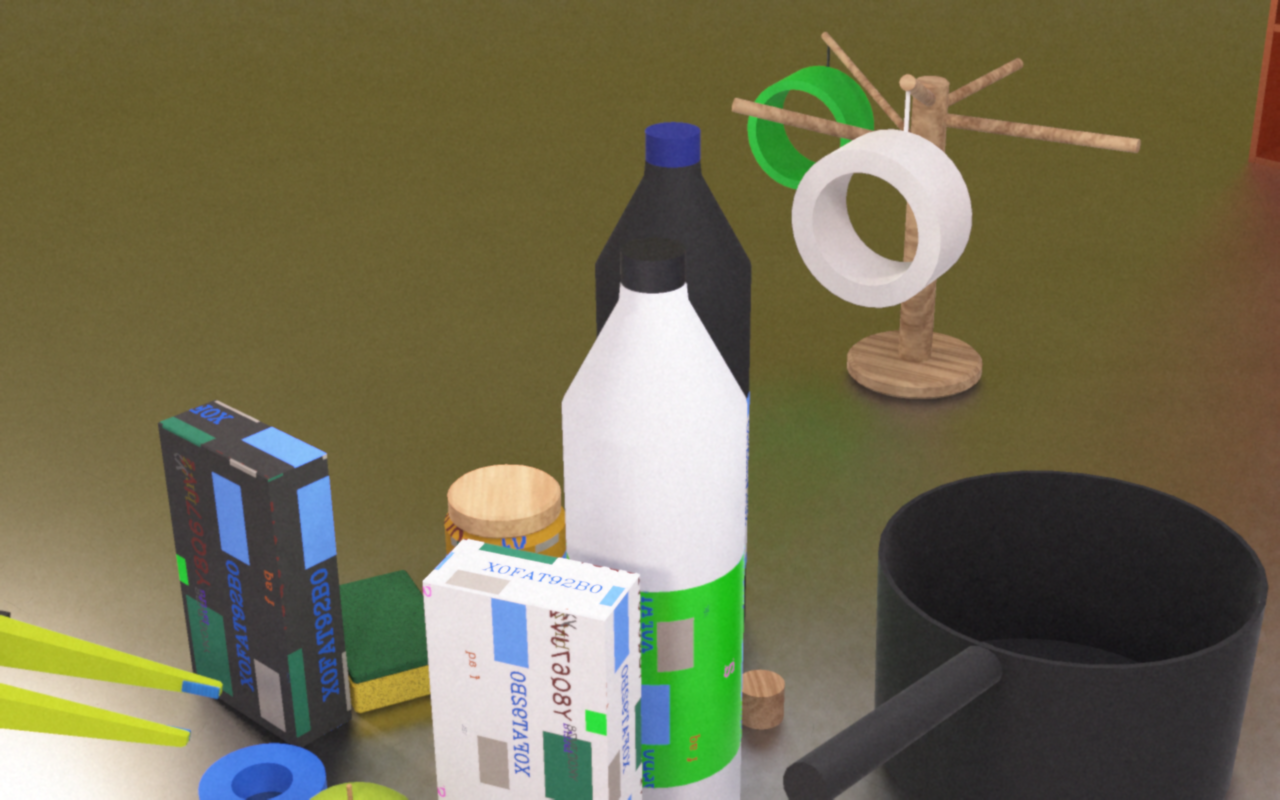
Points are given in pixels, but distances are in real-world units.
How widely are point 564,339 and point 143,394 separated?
33.8cm

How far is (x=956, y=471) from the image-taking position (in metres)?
1.295

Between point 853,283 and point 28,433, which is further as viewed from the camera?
point 28,433

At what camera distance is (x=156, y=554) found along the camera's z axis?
1.203 m

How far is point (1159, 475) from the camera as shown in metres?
1.286

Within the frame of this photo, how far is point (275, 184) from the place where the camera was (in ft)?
6.103

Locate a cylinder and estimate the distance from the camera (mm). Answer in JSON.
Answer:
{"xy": [762, 699], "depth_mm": 1015}

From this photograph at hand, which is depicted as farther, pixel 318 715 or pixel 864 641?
pixel 864 641

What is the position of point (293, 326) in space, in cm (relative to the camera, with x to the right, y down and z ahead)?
(-29.1, -6.2, 153.6)

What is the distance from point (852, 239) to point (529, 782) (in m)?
0.516

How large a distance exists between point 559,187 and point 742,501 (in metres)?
1.009

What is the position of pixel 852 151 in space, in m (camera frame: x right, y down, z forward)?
(0.135, -0.157, 1.159)

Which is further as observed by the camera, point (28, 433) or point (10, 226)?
point (10, 226)

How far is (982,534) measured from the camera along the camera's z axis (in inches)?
41.81

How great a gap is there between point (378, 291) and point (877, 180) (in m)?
0.547

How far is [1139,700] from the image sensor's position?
0.884 meters

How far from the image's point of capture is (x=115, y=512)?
4.113ft

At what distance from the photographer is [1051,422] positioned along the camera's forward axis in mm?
1362
